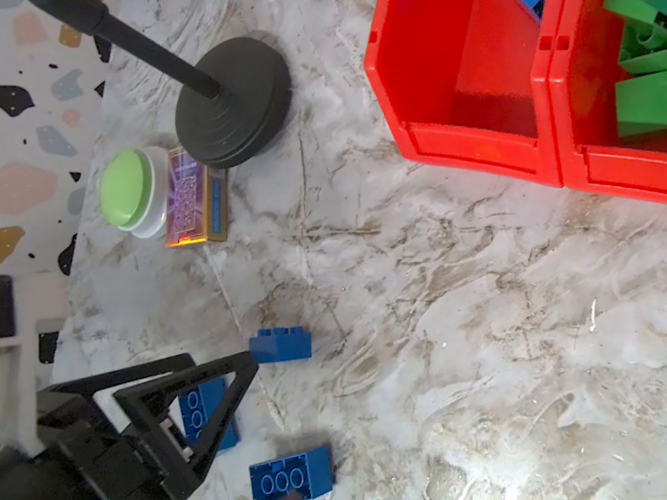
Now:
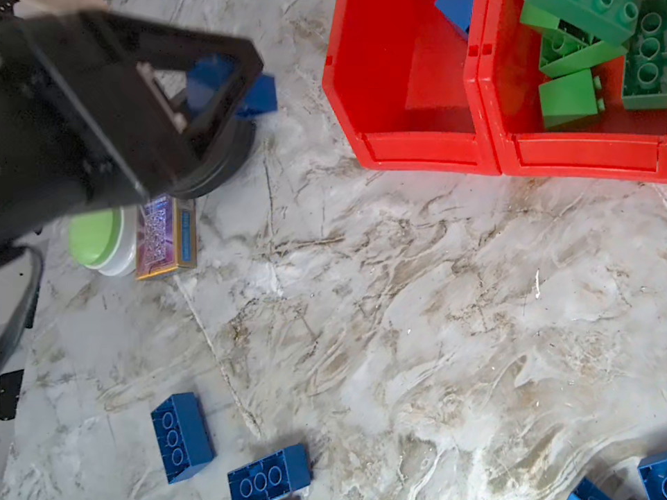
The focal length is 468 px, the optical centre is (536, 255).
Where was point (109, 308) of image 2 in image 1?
[141, 270]
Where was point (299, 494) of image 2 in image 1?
[320, 498]
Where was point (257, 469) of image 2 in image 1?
[279, 468]
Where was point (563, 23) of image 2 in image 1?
[661, 17]
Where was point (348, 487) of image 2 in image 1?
[371, 499]
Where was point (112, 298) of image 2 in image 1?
[144, 260]
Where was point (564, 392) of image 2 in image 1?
[614, 443]
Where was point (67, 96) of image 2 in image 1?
moved
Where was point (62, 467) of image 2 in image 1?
hidden
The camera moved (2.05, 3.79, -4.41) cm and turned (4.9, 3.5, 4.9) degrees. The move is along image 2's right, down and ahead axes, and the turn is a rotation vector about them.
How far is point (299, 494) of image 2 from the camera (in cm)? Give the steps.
Match in image 1: (320, 498)
Lens distortion: small, but non-square pixels can throw off triangulation
Estimated depth ≈ 38.0 cm
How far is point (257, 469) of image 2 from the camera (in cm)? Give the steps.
Match in image 1: (279, 468)
Lens distortion: small, but non-square pixels can throw off triangulation
Estimated depth ≈ 37.9 cm
